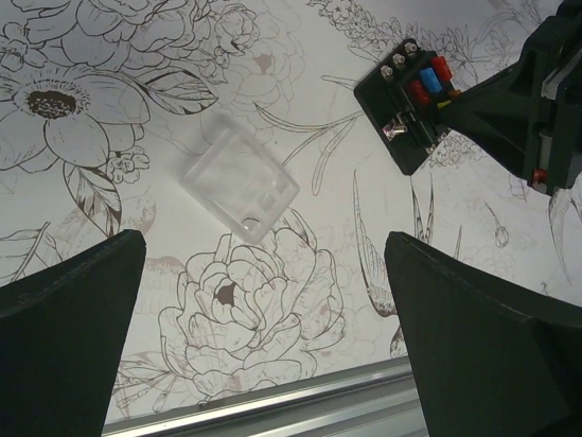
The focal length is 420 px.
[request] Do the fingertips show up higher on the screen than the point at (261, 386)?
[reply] Yes.
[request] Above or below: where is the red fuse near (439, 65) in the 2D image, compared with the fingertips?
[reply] Above.
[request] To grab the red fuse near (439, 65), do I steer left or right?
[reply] Right.
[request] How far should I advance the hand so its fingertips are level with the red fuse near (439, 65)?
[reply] ~18.5cm.
